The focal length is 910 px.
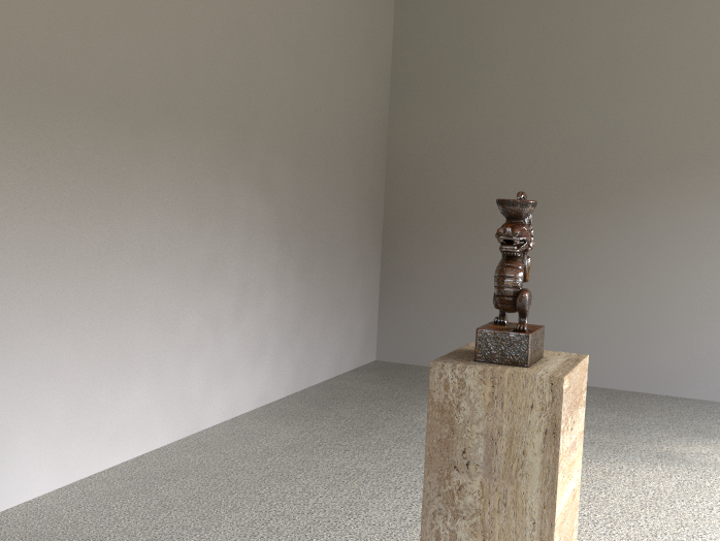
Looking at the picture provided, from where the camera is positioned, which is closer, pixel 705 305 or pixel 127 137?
pixel 127 137

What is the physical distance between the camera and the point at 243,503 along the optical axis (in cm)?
309

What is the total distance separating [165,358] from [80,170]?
2.96 feet

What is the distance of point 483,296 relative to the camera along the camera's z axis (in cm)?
553

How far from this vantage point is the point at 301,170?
183 inches

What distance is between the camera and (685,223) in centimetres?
506

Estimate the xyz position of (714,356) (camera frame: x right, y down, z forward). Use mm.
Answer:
(1973, 479, 5041)

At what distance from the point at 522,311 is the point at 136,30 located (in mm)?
2027

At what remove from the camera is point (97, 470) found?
335cm

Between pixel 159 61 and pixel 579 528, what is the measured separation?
2.25 metres

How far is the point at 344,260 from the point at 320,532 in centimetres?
253

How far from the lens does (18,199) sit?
287cm

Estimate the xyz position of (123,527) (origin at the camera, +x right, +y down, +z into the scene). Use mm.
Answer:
(-718, 778, 2836)

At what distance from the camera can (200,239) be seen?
384cm

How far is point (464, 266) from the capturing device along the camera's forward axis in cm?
557

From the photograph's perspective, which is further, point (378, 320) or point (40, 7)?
point (378, 320)

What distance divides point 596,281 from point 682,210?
63 cm

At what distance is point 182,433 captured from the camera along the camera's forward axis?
3836mm

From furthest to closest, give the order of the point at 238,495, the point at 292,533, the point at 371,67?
the point at 371,67 > the point at 238,495 > the point at 292,533

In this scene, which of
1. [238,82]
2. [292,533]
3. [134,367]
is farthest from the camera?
[238,82]

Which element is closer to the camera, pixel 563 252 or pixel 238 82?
pixel 238 82

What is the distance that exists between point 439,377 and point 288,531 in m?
1.13

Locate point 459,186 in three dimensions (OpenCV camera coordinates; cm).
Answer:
(61, -51, 555)
